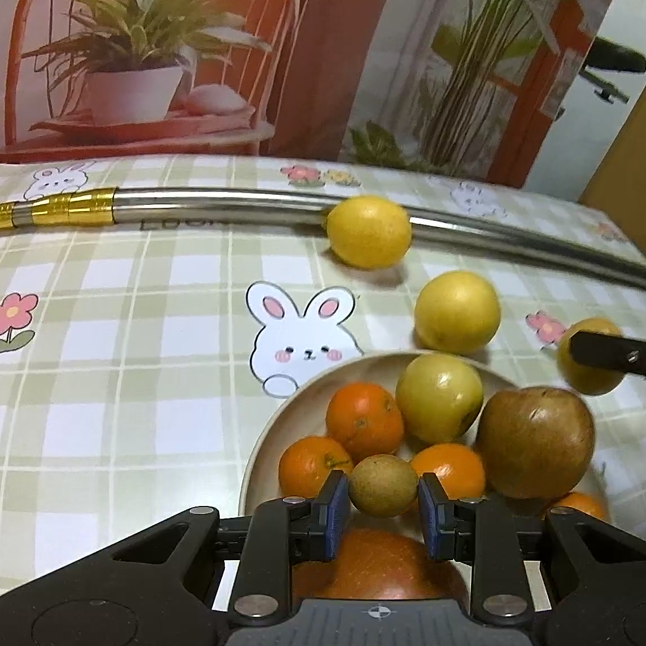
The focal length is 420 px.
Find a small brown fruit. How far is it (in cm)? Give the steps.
Position in the image: (384, 486)
Opposite edges: (383, 454), (383, 518)
Size in pixels = 518 - 454 = 64 px
Actual size ~ 2.3 cm
Depth = focal length * actual size / size in pixels = 420 * 2.3 / 64 = 15.1 cm
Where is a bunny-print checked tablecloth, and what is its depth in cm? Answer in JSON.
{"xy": [106, 350], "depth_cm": 20.5}
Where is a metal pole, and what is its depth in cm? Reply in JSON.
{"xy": [501, 229], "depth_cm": 36.2}
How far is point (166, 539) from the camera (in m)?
0.083
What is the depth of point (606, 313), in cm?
38.3
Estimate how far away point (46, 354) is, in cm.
18.9
